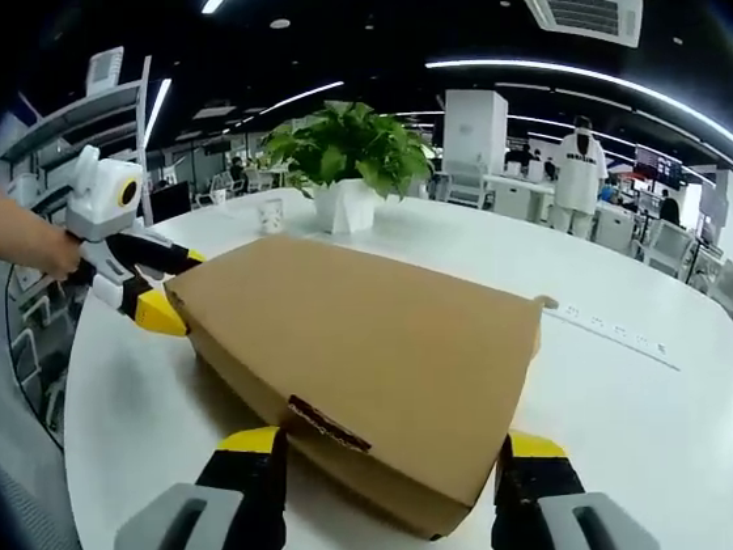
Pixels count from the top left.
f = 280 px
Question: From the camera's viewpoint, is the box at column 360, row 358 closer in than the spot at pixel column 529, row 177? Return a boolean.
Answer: true

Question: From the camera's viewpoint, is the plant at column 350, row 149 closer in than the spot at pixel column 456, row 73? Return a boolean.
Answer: true

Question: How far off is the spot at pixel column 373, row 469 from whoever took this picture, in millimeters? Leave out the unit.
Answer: 79

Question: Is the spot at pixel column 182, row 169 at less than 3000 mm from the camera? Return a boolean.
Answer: false

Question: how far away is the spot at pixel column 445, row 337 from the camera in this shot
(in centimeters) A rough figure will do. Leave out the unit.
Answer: 13

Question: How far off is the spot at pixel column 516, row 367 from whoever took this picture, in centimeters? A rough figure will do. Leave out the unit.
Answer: 11

